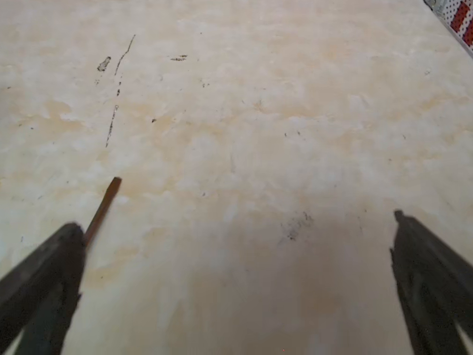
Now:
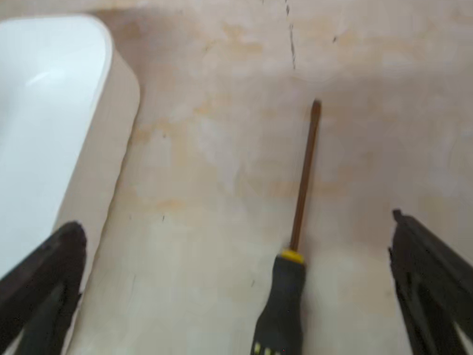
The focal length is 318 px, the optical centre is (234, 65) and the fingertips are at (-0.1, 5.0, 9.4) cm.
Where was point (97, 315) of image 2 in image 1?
out of view
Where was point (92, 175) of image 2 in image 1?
out of view
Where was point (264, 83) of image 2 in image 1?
[69, 160]
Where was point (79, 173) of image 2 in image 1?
out of view
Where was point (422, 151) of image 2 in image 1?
[205, 227]
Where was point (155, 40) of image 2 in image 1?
out of view
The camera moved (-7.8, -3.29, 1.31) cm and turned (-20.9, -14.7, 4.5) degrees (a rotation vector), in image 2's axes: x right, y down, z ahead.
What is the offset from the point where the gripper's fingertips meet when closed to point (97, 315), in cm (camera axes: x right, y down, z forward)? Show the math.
In image 1: out of view, so can't triangulate
Estimated depth: about 20.7 cm
Right of the camera: about -9.0 cm
Down from the camera: about 15.3 cm
From the fingertips = (right, down, depth) - fingertips = (-9.0, 15.3, 20.7) - (-0.1, 5.0, 9.4) = (-8.9, 10.3, 11.3) cm
Between the fingers? no
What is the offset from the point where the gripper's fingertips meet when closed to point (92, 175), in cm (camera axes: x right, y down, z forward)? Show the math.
In image 1: out of view, so can't triangulate
Estimated depth: about 20.8 cm
Right of the camera: about -9.4 cm
Down from the camera: about 6.8 cm
From the fingertips = (right, down, depth) - fingertips = (-9.4, 6.8, 20.8) - (-0.1, 5.0, 9.4) = (-9.3, 1.8, 11.4) cm
Between the fingers? no
